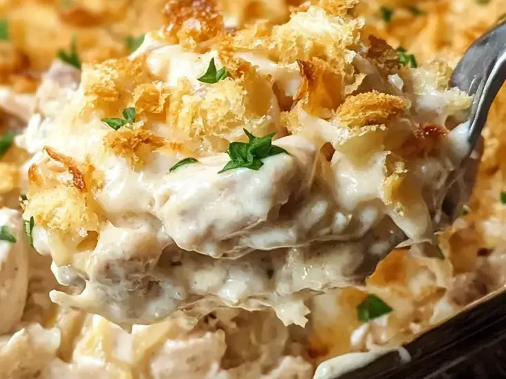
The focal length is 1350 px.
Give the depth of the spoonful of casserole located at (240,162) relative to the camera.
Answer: 233 mm
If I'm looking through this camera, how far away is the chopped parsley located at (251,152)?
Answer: 233 mm
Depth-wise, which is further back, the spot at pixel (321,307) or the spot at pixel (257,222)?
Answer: the spot at pixel (321,307)
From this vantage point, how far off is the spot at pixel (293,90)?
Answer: 252 mm
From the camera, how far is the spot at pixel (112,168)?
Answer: 242 mm
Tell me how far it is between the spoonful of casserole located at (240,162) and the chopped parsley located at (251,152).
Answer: 3 mm
